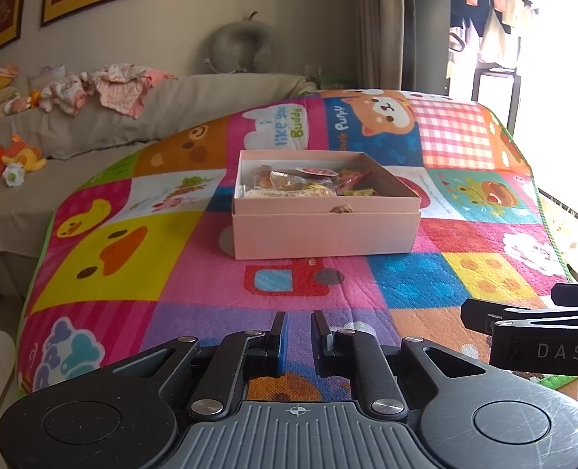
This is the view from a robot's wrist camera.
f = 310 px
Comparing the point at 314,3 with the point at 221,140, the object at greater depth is the point at 314,3.
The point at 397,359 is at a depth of 8.7 centimetres.
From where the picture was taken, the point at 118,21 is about 108.2 centimetres away.
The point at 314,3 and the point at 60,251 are 142.1 centimetres apart.
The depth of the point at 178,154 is 57.2 centimetres.
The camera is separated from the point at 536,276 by 29.4 centimetres.
